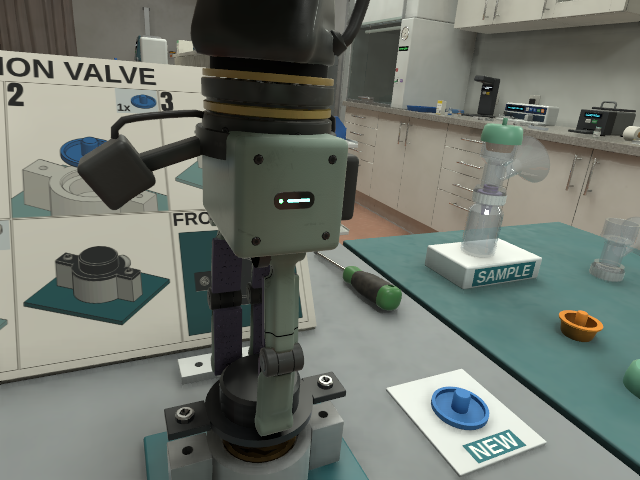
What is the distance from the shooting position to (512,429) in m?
0.358

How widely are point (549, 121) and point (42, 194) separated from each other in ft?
8.908

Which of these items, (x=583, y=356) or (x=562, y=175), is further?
(x=562, y=175)

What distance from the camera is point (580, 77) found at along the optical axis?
2594 millimetres

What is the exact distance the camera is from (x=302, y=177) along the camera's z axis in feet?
0.623

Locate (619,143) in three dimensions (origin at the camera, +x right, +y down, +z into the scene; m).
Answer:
(1.266, -0.408, 1.834)

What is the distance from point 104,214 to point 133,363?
144mm

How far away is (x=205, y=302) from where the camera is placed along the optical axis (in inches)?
17.31

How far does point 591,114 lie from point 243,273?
233.0 centimetres

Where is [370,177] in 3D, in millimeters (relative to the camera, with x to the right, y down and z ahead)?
(436, -540, 3750)

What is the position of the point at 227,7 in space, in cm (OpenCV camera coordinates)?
(-3.8, -9.5, 17.7)

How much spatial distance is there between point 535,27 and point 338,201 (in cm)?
315.4

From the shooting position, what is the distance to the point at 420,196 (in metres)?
3.143

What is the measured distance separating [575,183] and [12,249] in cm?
226.3

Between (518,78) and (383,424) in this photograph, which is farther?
(518,78)

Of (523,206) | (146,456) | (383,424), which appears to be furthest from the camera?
(523,206)

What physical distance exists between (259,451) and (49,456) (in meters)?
0.155

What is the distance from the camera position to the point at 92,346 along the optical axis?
394 mm

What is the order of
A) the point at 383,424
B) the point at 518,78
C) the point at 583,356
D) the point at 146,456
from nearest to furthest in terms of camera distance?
the point at 146,456 → the point at 383,424 → the point at 583,356 → the point at 518,78

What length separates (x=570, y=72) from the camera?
264.8 cm

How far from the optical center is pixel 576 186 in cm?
206.2

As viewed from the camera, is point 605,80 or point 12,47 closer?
point 605,80

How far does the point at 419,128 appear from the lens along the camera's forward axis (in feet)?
10.152
